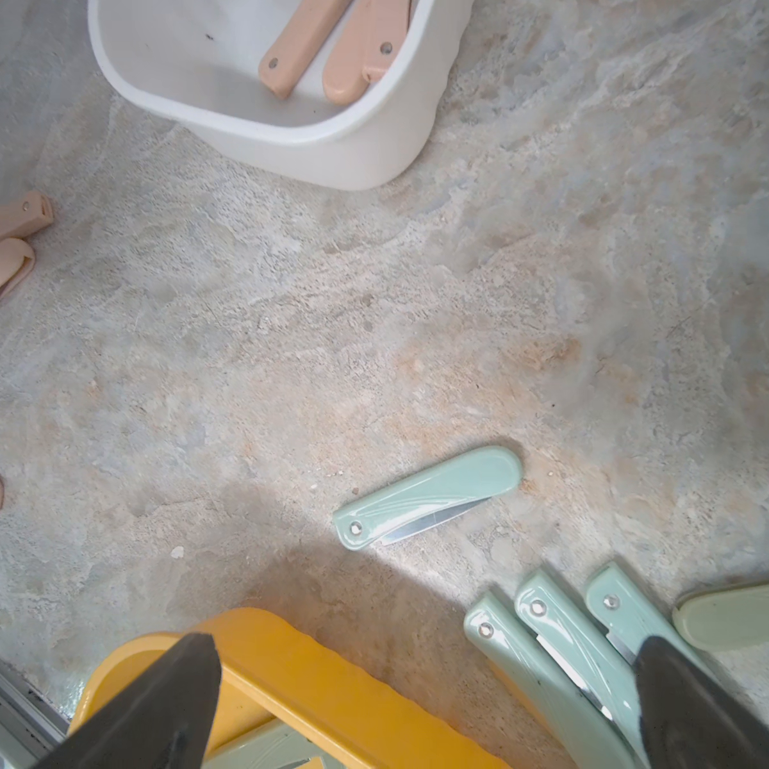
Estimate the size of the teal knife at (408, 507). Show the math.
True size ≈ 10.0 cm
Opposite edges: (339, 538), (518, 458)
Size in pixels = √((518 - 339)² + (538 - 458)²) = 196 px
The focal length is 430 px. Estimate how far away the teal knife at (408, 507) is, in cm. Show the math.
Depth = focal length · true size / size in pixels = 430 · 10.0 / 196 = 21.9 cm
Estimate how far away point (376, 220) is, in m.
0.237
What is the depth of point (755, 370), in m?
0.189
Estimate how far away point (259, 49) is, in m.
0.250
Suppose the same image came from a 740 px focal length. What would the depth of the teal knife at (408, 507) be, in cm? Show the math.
Depth = focal length · true size / size in pixels = 740 · 10.0 / 196 = 37.8 cm
